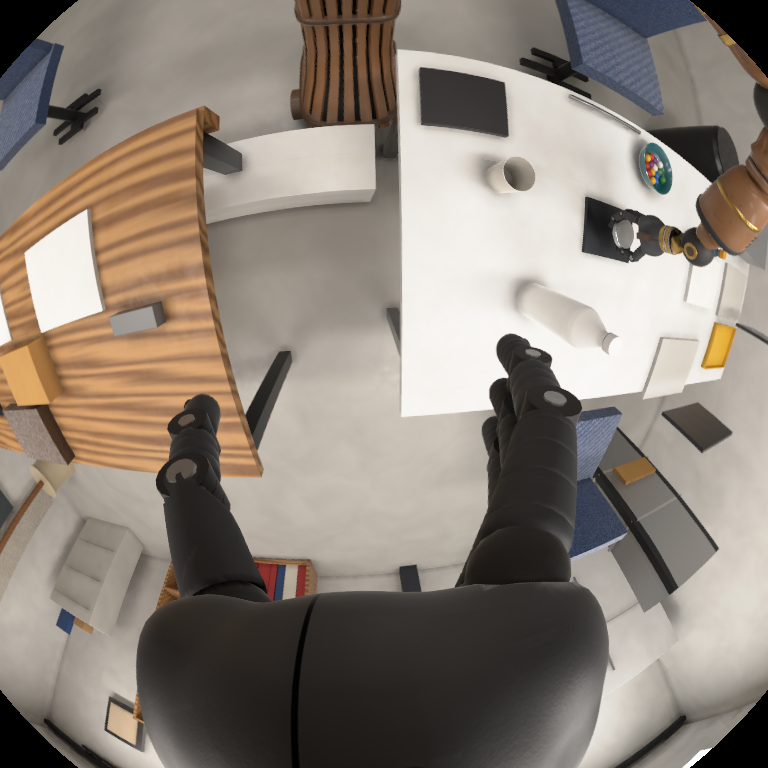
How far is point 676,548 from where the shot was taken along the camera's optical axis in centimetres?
83.5

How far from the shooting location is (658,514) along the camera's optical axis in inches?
41.62

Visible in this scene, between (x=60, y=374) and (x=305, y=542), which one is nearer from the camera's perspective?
(x=60, y=374)

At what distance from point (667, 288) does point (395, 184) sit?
1102 millimetres

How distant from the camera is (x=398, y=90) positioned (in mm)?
369

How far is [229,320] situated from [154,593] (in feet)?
10.759

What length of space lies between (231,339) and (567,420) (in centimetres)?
149.0

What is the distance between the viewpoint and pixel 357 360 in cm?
142.9

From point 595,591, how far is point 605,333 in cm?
260.7

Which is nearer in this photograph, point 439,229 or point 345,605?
point 345,605

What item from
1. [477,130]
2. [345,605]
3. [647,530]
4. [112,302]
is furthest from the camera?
[647,530]

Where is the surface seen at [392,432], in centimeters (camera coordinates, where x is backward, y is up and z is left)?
(-166.5, -27.5, -4.8)

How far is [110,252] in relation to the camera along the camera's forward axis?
0.421m

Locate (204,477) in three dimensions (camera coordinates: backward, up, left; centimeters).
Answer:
(-7.7, -2.9, 5.6)

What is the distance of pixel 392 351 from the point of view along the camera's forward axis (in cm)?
142.2

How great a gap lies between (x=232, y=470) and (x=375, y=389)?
2.921ft

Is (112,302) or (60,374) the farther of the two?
(60,374)

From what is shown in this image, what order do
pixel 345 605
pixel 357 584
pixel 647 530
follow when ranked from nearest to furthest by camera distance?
pixel 345 605 < pixel 647 530 < pixel 357 584

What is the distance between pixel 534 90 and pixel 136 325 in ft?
3.336

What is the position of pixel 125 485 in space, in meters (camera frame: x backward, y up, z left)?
(-1.767, -0.882, 2.245)

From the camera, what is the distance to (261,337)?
4.332ft

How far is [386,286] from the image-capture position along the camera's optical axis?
49.78 inches

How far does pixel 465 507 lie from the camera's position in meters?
2.112
